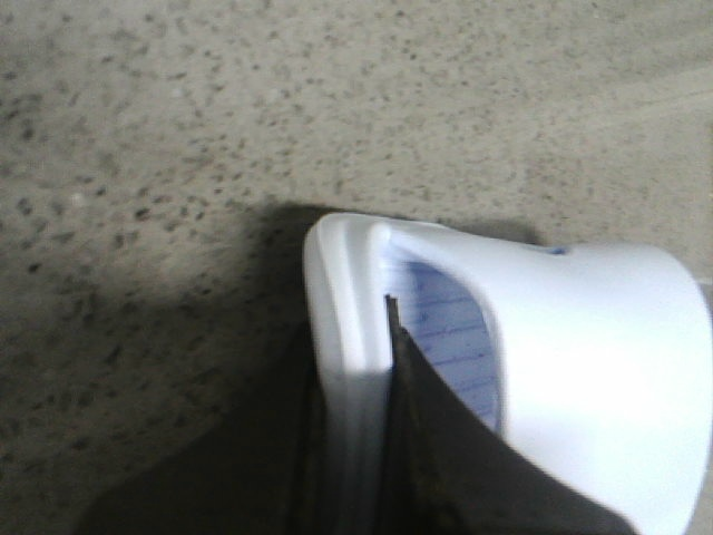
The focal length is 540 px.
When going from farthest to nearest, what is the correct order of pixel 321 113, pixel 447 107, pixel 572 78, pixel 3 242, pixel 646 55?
pixel 646 55 > pixel 572 78 > pixel 447 107 > pixel 321 113 > pixel 3 242

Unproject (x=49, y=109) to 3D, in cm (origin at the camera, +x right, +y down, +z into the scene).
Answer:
(-5.7, -2.4, 10.1)

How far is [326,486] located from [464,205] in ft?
0.359

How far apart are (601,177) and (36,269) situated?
233 mm

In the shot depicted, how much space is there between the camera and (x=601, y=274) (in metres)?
0.156

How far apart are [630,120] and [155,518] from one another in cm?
28.9

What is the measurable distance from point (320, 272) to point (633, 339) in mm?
90

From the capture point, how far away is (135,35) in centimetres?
11.2

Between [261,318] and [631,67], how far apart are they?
0.249 m

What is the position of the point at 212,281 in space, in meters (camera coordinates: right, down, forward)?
(-0.032, 0.009, 0.121)

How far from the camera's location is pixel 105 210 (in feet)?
0.350

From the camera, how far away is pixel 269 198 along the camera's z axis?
132 millimetres

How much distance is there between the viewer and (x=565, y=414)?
0.133 m

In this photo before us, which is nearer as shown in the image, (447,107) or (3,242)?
(3,242)

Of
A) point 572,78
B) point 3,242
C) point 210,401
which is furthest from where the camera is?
point 572,78

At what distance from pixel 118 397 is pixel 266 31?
89mm

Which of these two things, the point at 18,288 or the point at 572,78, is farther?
the point at 572,78

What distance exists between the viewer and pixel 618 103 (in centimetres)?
27.1

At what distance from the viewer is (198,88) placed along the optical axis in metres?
0.121

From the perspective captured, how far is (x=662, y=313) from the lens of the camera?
15.7cm

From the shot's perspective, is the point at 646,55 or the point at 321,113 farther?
the point at 646,55

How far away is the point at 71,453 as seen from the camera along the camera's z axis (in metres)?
0.101

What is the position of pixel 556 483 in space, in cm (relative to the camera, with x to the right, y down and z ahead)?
(2.4, 2.9, 6.7)
